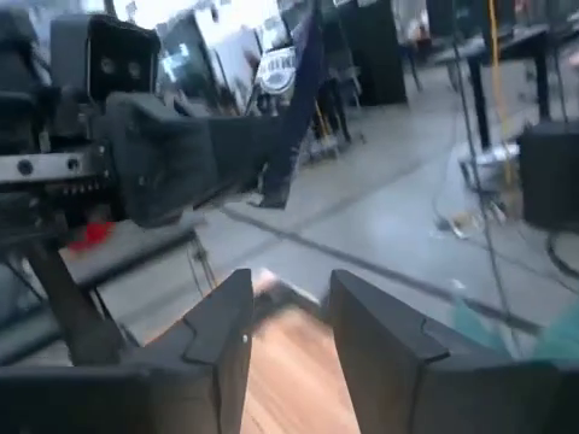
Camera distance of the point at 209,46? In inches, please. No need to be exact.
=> About 199 inches from the camera.
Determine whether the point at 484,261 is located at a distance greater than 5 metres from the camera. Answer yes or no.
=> No.
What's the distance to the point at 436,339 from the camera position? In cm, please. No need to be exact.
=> About 7 centimetres from the camera.
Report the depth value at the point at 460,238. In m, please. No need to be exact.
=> 2.47 metres from the camera.
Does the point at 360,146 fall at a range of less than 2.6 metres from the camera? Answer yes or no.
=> No.
